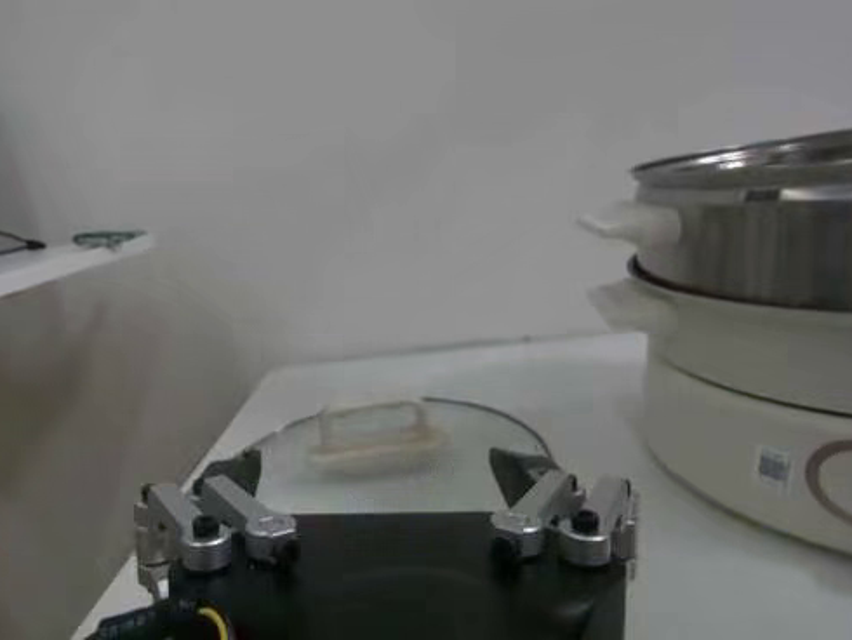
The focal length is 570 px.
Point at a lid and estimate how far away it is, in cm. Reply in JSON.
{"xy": [792, 167], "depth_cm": 27.9}
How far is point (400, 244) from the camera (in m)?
0.743
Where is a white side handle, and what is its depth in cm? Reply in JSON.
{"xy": [642, 223], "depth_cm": 35.8}
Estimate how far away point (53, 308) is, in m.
0.846
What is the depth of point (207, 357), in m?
0.828
